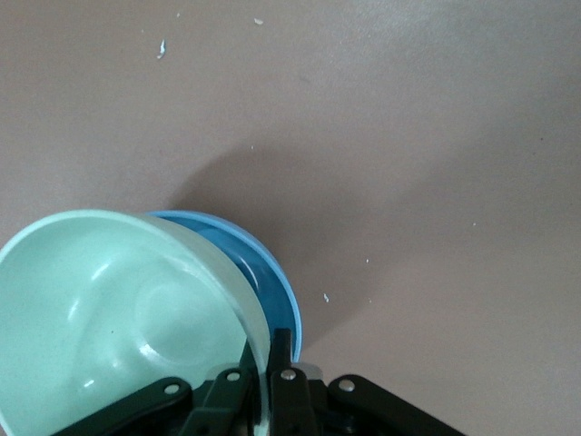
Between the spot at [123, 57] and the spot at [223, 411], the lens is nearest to the spot at [223, 411].
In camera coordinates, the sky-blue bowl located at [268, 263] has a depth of 21 centimeters.
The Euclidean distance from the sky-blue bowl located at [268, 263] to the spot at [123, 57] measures 15 centimeters.
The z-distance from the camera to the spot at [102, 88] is 21 centimeters.
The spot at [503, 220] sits 22 centimeters from the camera.
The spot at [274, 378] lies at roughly 11 centimeters from the camera.
